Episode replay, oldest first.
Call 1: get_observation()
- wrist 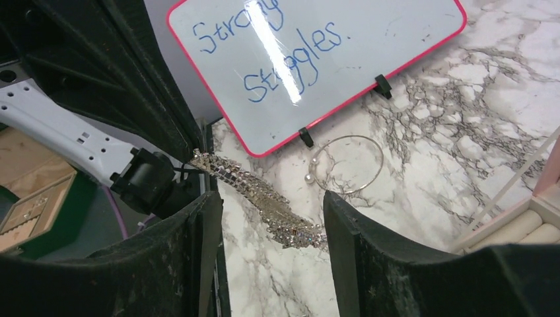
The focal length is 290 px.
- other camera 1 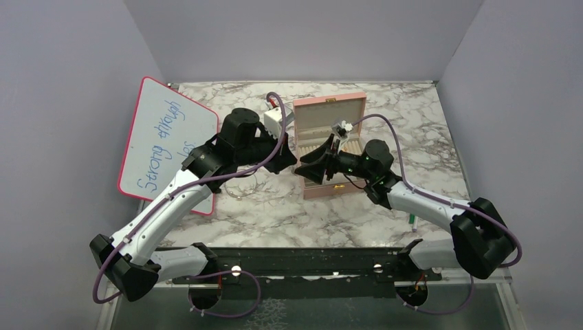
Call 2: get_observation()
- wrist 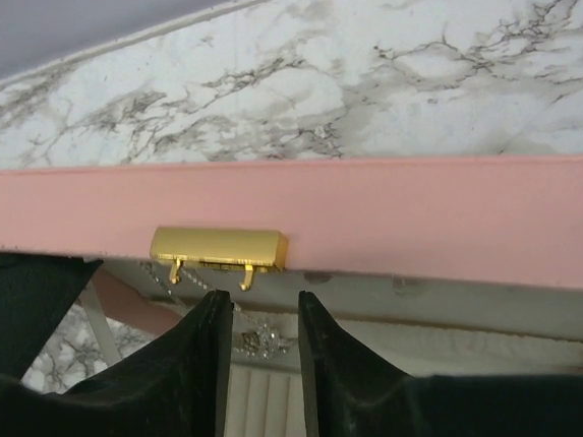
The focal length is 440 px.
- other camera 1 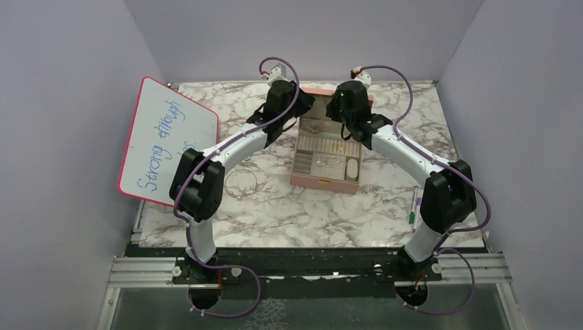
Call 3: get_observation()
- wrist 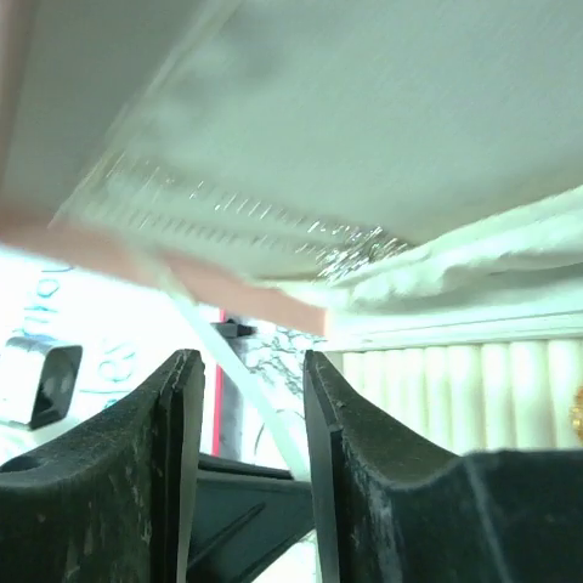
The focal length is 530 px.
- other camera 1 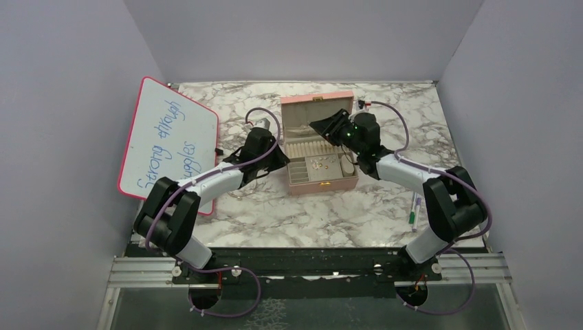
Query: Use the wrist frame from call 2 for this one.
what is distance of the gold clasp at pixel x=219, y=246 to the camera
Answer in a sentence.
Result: The distance from the camera to the gold clasp at pixel x=219, y=246 is 9.8 centimeters.
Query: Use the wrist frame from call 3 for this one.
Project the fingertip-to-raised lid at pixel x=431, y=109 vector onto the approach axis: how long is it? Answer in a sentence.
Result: The gripper's remaining advance to be level with the raised lid at pixel x=431, y=109 is 2.0 centimeters.
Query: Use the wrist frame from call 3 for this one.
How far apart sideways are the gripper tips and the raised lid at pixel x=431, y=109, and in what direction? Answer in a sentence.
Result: Measured left/right from the fingertips, the raised lid at pixel x=431, y=109 sits 3.9 centimeters right.
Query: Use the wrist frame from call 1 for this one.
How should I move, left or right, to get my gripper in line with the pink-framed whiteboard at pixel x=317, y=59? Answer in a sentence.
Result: The pink-framed whiteboard at pixel x=317, y=59 is positioned to the gripper's right.
